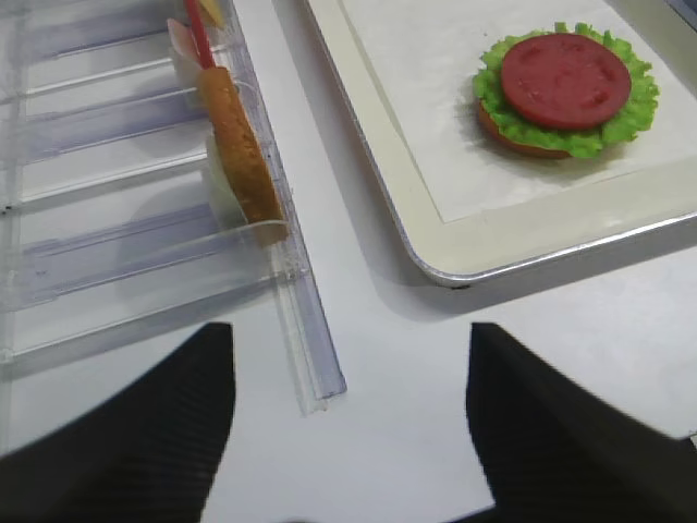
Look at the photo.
Would you say the spot at (x=195, y=379) lies more than 0.2 meters from where the camera is? Reply YES or NO.
NO
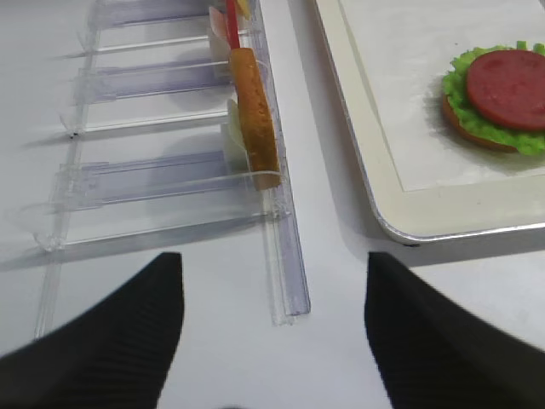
Would you say the spot at (x=51, y=371) lies more than 0.086 meters from where the camera is? Reply YES or NO.
NO
